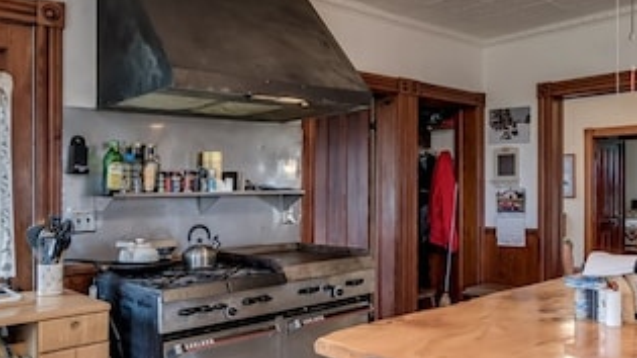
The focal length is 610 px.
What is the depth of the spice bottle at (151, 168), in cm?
330.1
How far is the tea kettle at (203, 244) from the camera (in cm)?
321.1
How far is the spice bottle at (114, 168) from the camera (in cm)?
315.5
